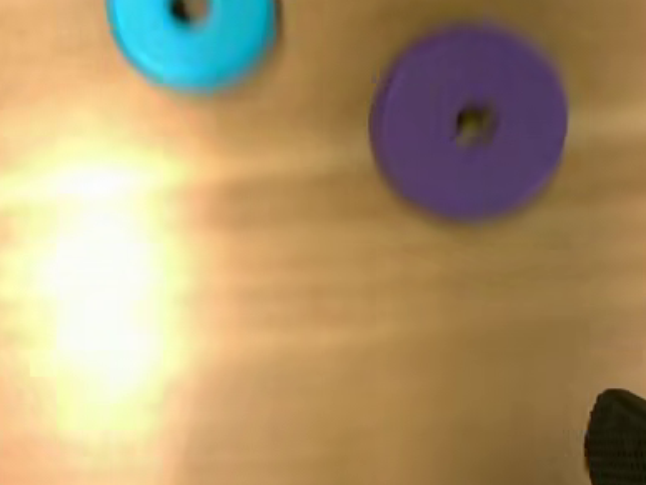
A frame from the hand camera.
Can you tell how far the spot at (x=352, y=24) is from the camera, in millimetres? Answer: 259
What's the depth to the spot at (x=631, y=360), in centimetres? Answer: 30
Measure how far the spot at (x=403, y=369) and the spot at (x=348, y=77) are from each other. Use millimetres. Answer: 127
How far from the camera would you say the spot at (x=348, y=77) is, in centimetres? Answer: 26
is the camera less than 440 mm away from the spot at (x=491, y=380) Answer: Yes
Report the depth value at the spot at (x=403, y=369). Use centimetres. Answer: 29
